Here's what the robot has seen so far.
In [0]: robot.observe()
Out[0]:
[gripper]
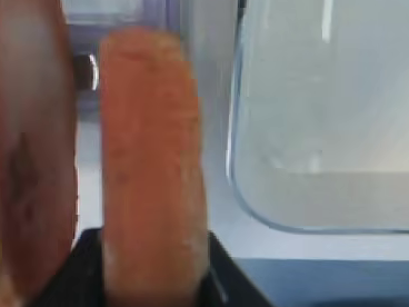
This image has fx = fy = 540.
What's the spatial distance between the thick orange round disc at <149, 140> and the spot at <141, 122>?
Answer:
4 millimetres
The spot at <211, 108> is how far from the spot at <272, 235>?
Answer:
67 millimetres
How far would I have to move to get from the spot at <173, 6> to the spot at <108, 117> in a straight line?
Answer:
92 millimetres
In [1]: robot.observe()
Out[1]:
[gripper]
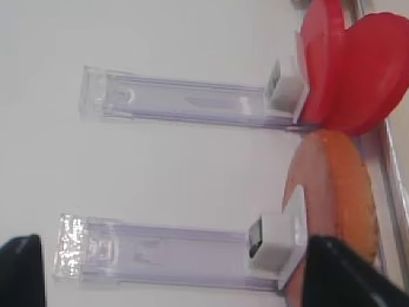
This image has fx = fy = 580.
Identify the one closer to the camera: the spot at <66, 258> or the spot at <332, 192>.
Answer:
the spot at <332, 192>
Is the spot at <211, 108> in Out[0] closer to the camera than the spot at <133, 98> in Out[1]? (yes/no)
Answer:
yes
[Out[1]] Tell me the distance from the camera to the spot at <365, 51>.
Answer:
364 millimetres
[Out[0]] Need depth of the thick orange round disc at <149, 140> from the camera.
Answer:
93 millimetres
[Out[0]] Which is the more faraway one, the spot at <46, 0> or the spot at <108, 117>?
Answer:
the spot at <46, 0>
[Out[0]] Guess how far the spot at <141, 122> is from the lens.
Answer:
94 millimetres
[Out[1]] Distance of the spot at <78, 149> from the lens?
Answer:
368 millimetres
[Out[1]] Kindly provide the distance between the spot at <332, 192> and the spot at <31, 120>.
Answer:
207 millimetres
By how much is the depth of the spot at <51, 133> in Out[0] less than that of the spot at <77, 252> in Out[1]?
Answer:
187 millimetres
